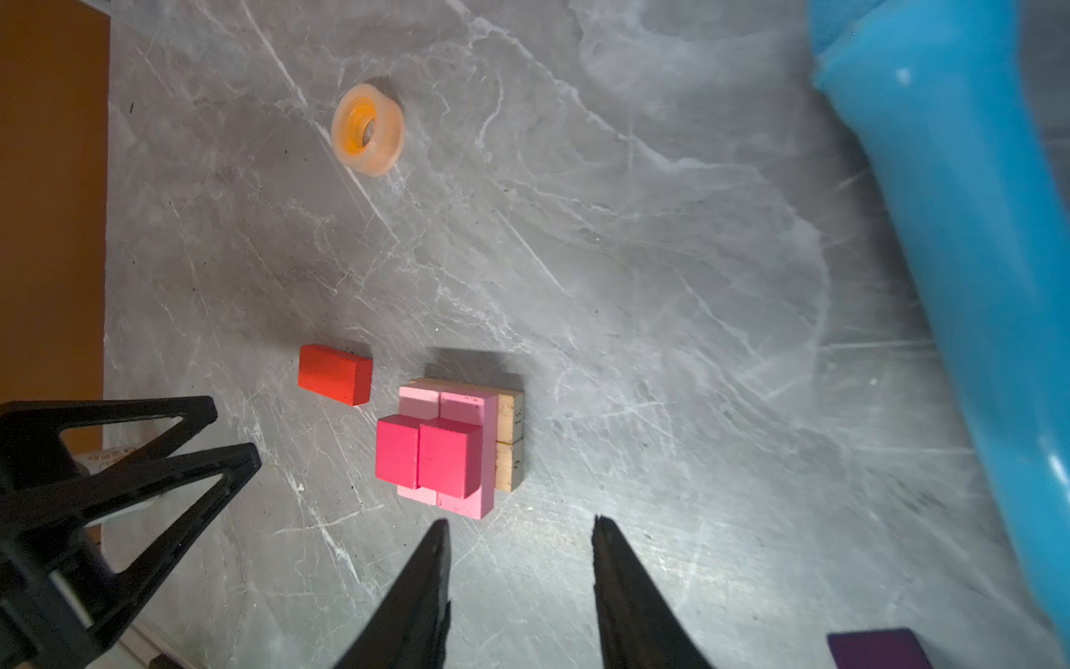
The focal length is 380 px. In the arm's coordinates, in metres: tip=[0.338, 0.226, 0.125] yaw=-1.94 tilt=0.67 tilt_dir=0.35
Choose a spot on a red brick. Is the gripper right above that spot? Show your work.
Red brick: pixel (336, 374)
Spot straight below the gripper: (619, 433)
Error right in the picture ≈ -0.193 m
Error up in the picture ≈ 0.021 m
Picture right, in the arm's axes = (cos(yaw), sin(yaw)) = (cos(-1.94), sin(-1.94)) = (-0.361, -0.933)
Picture up, in the arm's axes = (-sin(yaw), cos(yaw)) = (0.933, -0.361)
Move = error right × picture right + error up × picture up = -0.193 × (-0.361, -0.933) + 0.021 × (0.933, -0.361) = (0.089, 0.172) m
Goal = tip + move = (0.338, 0.226) + (0.089, 0.172) = (0.427, 0.398) m
Length of the move = √(0.089² + 0.172²) = 0.194 m
Lined up (within 0.02 m)? 0.194 ≥ 0.02, so no
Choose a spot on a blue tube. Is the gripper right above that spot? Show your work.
Blue tube: pixel (954, 261)
Spot straight below the gripper: (619, 433)
Error right in the picture ≈ 0.112 m
Error up in the picture ≈ 0.069 m
Picture right, in the arm's axes = (cos(yaw), sin(yaw)) = (cos(-1.94), sin(-1.94)) = (-0.361, -0.933)
Picture up, in the arm's axes = (-sin(yaw), cos(yaw)) = (0.933, -0.361)
Move = error right × picture right + error up × picture up = 0.112 × (-0.361, -0.933) + 0.069 × (0.933, -0.361) = (0.024, -0.129) m
Goal = tip + move = (0.338, 0.226) + (0.024, -0.129) = (0.362, 0.097) m
Length of the move = √(0.024² + (-0.129)²) = 0.131 m
Lined up (within 0.02 m)? 0.131 ≥ 0.02, so no
